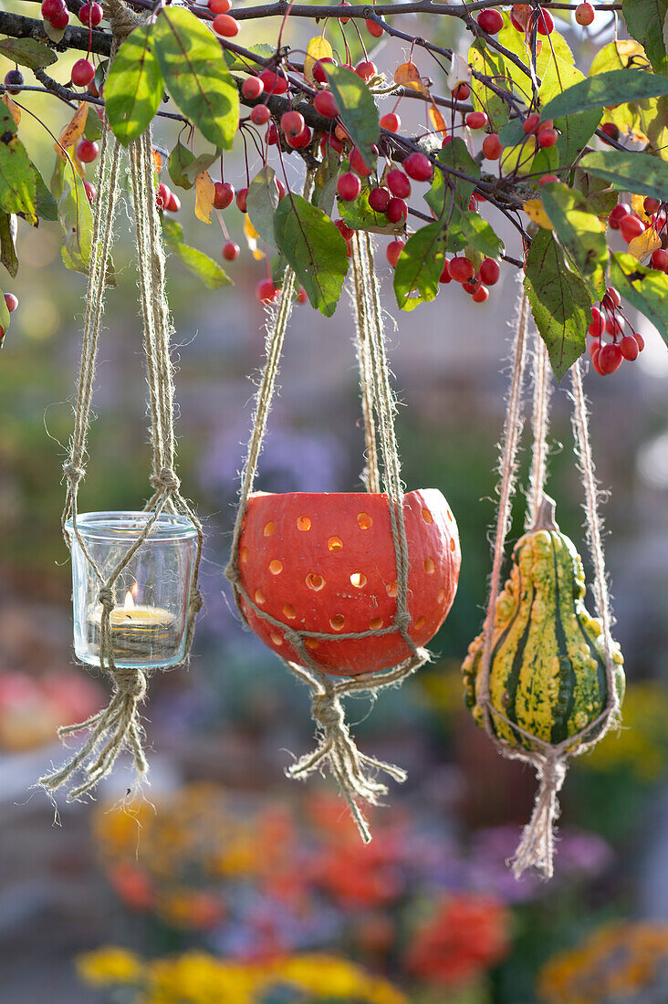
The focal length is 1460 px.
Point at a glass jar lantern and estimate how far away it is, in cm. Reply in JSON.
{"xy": [133, 586], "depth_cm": 92.9}
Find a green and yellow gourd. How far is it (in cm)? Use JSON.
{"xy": [545, 649], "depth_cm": 97.4}
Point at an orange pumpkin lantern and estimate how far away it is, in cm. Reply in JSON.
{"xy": [346, 574], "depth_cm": 89.4}
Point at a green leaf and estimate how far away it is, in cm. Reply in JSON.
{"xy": [557, 302], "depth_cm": 80.8}
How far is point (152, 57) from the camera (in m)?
0.743
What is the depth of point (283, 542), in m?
0.901
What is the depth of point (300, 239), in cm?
81.8
